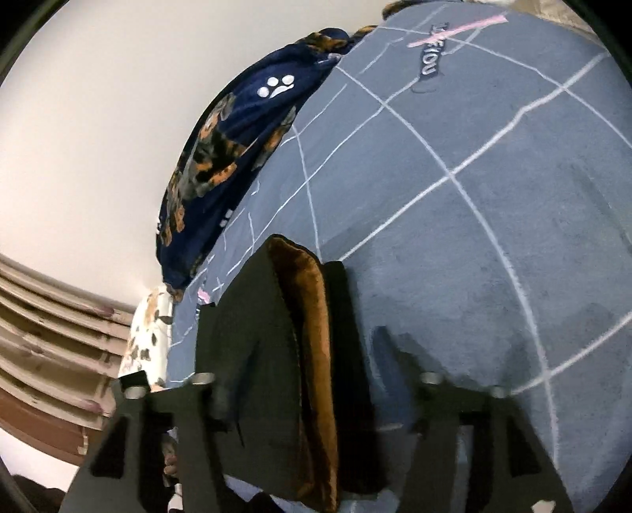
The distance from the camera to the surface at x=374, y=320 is 15 cm.
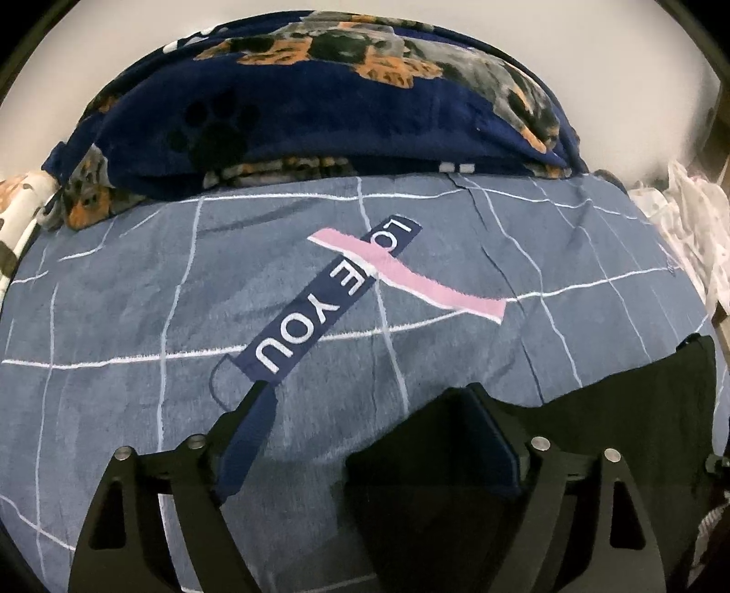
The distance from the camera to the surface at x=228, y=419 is 8 cm.
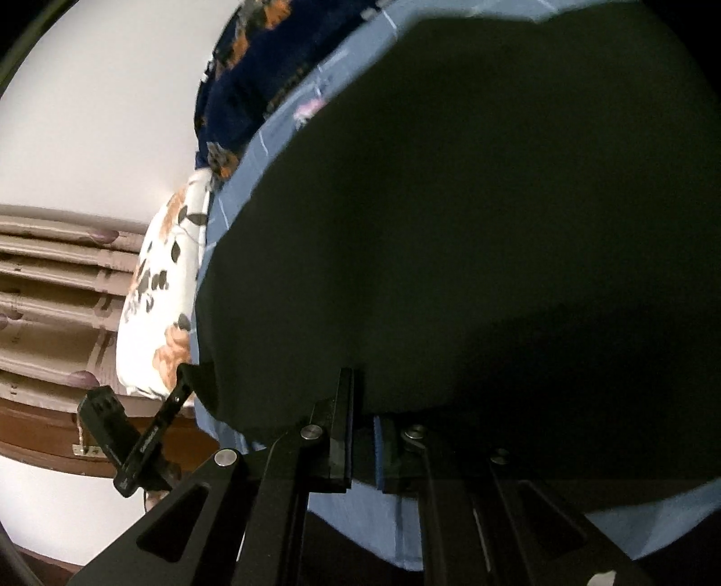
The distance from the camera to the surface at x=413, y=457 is 7 cm.
